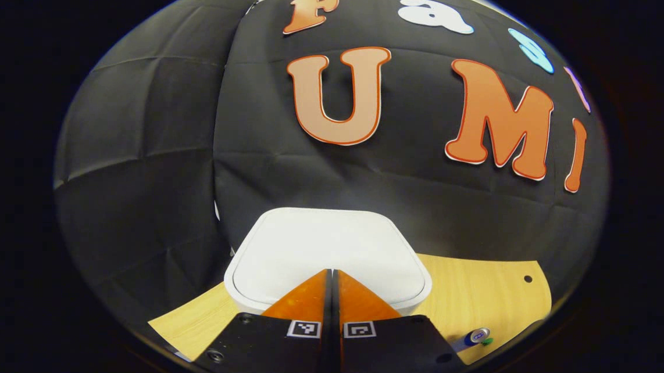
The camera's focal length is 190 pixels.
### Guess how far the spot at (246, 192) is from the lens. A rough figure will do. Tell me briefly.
The depth is 0.76 m.

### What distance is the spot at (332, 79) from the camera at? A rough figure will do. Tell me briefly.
0.50 m.

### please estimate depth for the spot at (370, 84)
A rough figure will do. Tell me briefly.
I'd say 0.44 m.

